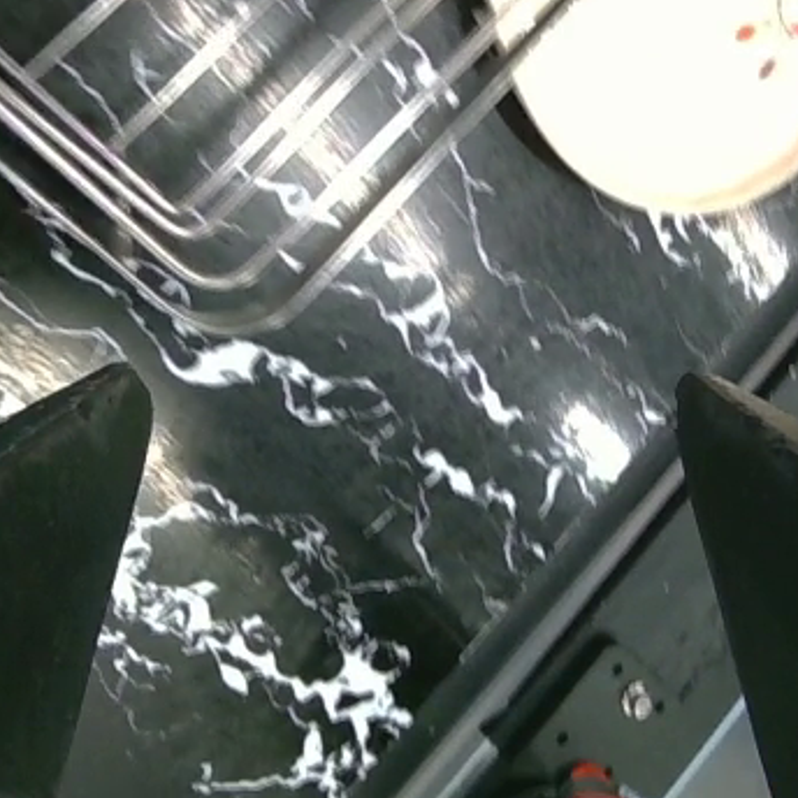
In photo terms, if a rope tied to the dish rack at pixel (154, 228) is pulled leftwards, does the dish rack at pixel (154, 228) move away from the centre or toward the centre?
[1] toward the centre [2] away from the centre
Answer: 2
If you push the dish rack at pixel (154, 228) toward the centre of the photo, on which side of it are you, left or right?
[1] left [2] right
Answer: 1
